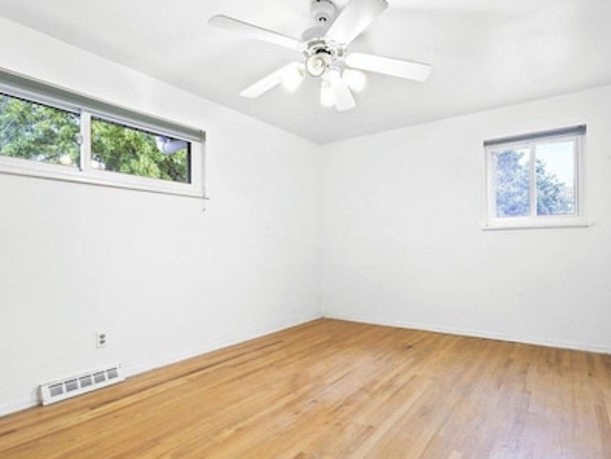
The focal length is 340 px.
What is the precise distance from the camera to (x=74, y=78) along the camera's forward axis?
2.69 meters

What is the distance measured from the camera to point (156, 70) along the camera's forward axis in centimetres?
297

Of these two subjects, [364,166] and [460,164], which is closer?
[460,164]

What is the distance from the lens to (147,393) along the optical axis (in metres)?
2.48

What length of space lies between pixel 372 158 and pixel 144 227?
271 cm

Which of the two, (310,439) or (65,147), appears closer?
(310,439)

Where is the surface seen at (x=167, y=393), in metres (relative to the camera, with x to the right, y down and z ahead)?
(-0.92, 1.15, 2.45)

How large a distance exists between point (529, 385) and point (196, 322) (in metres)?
2.82

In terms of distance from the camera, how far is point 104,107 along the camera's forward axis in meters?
2.86

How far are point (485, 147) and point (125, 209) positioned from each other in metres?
3.45

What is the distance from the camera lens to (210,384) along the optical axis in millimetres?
2563

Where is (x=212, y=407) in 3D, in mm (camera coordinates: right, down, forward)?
(-563, 1132, 2195)

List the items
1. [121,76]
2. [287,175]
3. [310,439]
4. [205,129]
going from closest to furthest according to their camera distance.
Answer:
[310,439] → [121,76] → [205,129] → [287,175]

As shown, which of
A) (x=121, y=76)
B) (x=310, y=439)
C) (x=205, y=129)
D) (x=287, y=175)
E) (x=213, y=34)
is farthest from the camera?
(x=287, y=175)

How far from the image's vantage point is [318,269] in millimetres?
4726

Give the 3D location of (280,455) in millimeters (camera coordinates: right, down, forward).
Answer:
(-106, 1098, 1623)

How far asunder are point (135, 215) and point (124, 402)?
1391mm

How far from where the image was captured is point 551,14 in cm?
193

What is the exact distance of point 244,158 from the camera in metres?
3.83

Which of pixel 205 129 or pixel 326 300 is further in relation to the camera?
pixel 326 300

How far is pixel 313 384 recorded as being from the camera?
8.03 ft

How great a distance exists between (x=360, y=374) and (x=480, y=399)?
89 cm

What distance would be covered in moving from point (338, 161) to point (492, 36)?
103 inches
